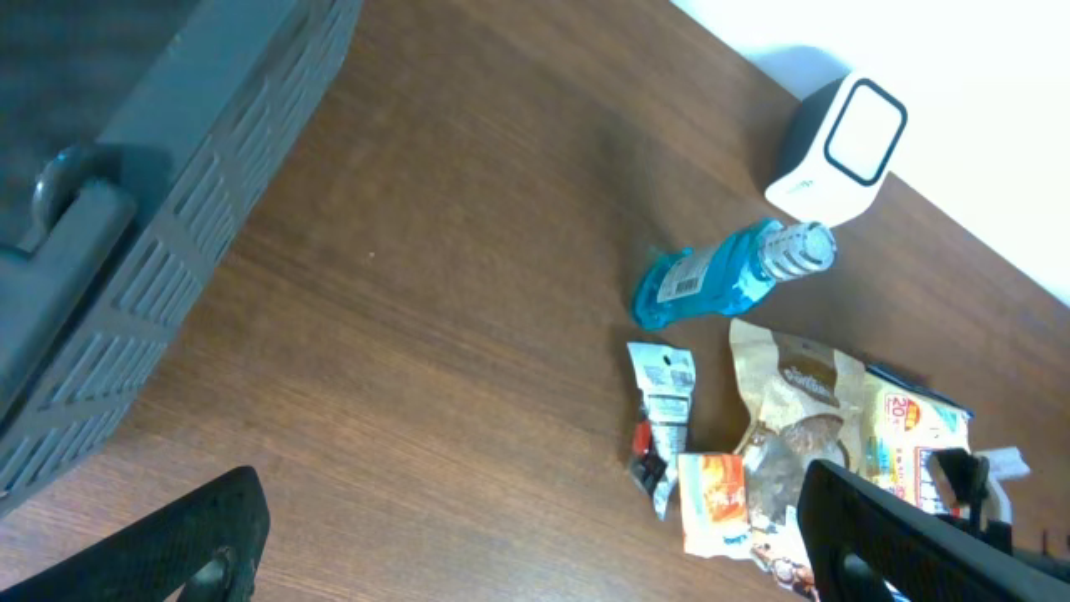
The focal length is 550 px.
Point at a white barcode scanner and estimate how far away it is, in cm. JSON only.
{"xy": [848, 122], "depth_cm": 49.7}
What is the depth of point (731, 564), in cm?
47.4
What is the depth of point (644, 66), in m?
0.516
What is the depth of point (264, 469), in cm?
35.1
